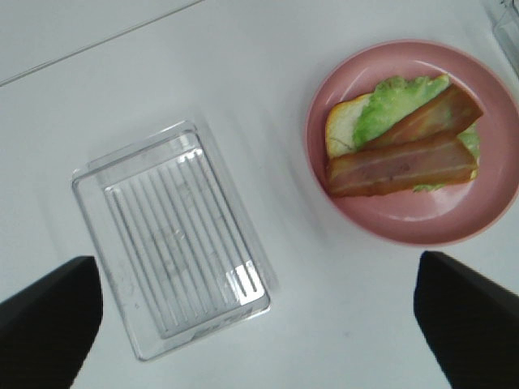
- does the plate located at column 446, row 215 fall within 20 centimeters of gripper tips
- no
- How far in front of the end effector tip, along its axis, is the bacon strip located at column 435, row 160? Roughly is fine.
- 25 centimeters
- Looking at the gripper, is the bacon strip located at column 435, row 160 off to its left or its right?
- right
